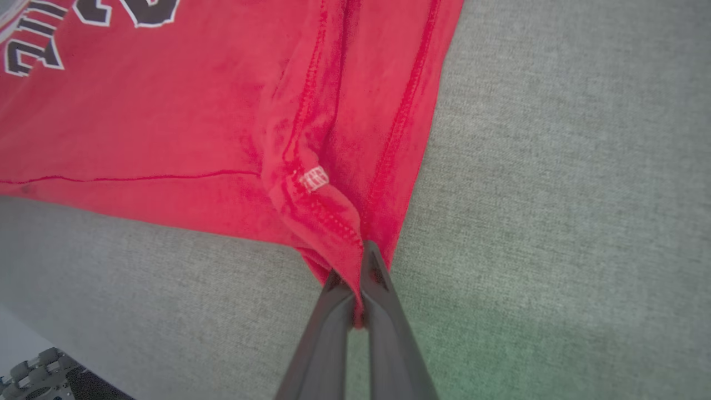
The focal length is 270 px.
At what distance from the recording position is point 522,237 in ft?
0.349

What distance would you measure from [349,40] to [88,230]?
181 millimetres

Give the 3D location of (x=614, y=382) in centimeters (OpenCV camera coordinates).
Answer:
(9.2, 6.6, 9.1)

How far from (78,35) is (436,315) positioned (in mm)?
269

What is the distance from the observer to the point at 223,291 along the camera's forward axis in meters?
0.130

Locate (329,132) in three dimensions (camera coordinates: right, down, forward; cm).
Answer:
(-1.1, -2.9, 12.1)

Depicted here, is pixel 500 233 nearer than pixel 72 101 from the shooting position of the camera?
Yes

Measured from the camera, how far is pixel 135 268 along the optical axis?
0.471ft

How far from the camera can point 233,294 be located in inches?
5.07

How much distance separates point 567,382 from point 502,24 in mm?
154

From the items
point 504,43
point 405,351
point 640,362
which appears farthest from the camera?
point 504,43

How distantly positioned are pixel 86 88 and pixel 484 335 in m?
0.254

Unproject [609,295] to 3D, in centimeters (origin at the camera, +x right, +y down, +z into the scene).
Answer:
(9.4, 3.6, 9.6)

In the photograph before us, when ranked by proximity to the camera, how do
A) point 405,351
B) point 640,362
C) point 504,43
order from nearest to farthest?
point 405,351 → point 640,362 → point 504,43

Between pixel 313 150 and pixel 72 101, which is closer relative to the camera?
pixel 313 150

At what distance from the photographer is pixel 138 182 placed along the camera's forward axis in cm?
14.1

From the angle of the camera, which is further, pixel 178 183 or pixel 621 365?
pixel 178 183

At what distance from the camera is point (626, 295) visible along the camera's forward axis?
9.5 cm

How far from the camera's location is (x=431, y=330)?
0.351ft

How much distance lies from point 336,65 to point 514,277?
0.116 m

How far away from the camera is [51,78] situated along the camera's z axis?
0.554 ft

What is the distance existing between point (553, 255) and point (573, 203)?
23 millimetres

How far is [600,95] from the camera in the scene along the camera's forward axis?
0.367 ft
